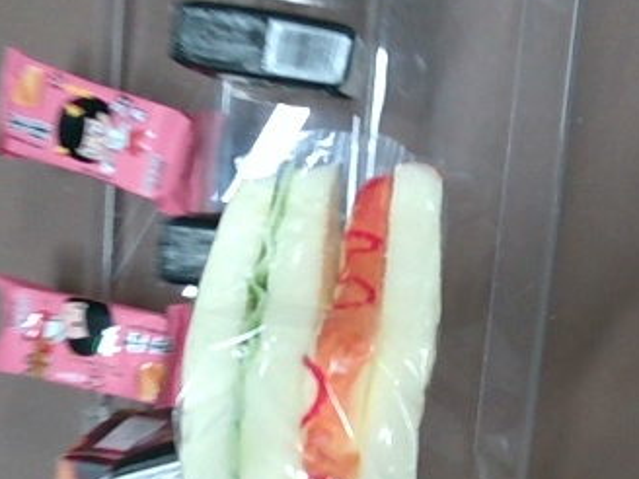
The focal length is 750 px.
<question>Report the depth value at the sandwich at pixel (310, 405).
Options: 0.13 metres | 0.04 metres | 0.02 metres | 0.07 metres</question>
<answer>0.13 metres</answer>
<question>Distance from camera to point (59, 111): does it exceed 0.66 metres?
Options: Yes | No</question>
<answer>No</answer>
<question>How much farther off is point (489, 464) than point (373, 435)?
Options: 0.51 metres | 0.19 metres | 0.83 metres | 0.31 metres</question>
<answer>0.31 metres</answer>
<question>Depth estimate for point (503, 252), please.
Options: 1.16 metres | 0.71 metres | 1.89 metres | 0.44 metres</question>
<answer>0.44 metres</answer>
<question>how far apart point (478, 351) and the sandwich at pixel (310, 405)
Options: 0.19 metres | 0.33 metres | 0.55 metres</question>
<answer>0.33 metres</answer>
